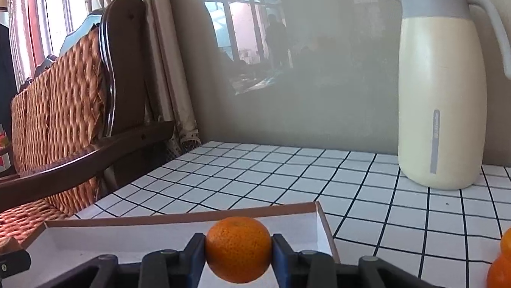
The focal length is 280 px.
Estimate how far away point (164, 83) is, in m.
0.655
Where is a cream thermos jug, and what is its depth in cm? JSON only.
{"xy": [441, 66], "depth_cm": 24.6}
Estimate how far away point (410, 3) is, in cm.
25.1
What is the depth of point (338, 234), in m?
0.274
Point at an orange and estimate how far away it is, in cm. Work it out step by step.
Pixel: (237, 243)
Edge pixels: (238, 216), (238, 283)
Size in pixels = 283 − 216 = 67 px
True size ≈ 3.2 cm
Distance from the camera = focal length × true size ÷ size in pixels = 280 × 3.2 ÷ 67 = 13.4 cm
